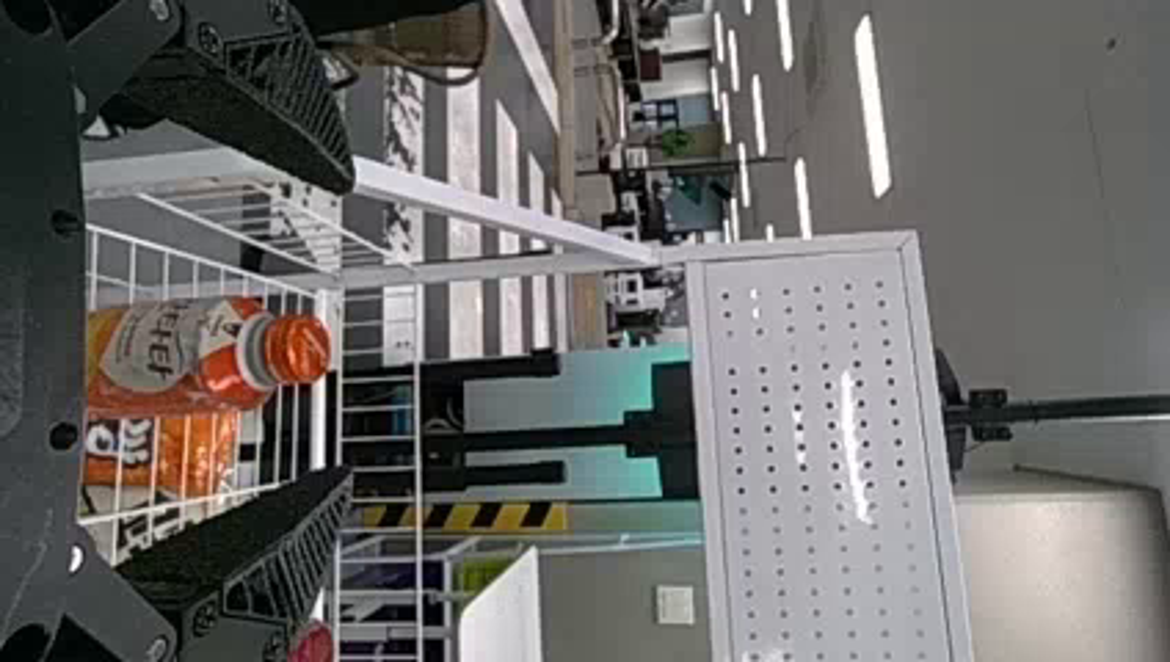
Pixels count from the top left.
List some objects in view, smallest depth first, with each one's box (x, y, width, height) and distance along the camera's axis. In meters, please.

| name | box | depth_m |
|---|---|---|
| orange juice bottle | [86, 298, 245, 121] | 0.303 |
| white perforated metal panel | [687, 240, 284, 422] | 0.469 |
| orange snack package | [83, 414, 157, 85] | 0.519 |

